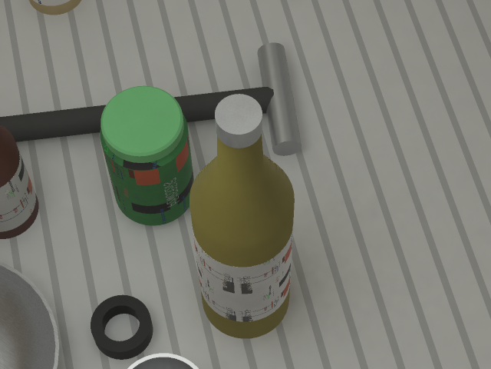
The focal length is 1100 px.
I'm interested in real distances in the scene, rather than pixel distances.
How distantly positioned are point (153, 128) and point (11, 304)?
0.654 ft

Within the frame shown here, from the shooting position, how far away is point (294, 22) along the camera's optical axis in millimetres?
1094

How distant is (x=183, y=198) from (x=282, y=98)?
0.139m

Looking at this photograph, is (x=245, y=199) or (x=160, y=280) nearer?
(x=245, y=199)

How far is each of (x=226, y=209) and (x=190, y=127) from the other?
0.295 meters

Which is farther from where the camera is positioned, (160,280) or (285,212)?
(160,280)

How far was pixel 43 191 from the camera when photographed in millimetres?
1008

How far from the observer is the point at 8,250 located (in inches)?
38.62

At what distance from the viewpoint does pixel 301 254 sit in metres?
0.975

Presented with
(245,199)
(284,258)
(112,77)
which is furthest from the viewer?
(112,77)

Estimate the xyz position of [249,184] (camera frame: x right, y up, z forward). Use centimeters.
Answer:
(0.3, 0.0, 74.1)

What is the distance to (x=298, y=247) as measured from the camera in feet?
3.208

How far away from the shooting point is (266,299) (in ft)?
2.860

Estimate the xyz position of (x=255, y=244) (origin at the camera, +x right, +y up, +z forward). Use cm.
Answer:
(0.7, -4.3, 77.5)

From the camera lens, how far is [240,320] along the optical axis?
0.902m

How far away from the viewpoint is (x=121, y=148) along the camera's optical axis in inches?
34.67

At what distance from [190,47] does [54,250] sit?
0.813 feet

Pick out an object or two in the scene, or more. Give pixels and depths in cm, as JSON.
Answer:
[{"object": "jar", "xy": [147, 154], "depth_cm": 87.9}, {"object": "hammer", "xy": [191, 105], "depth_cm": 102.1}]
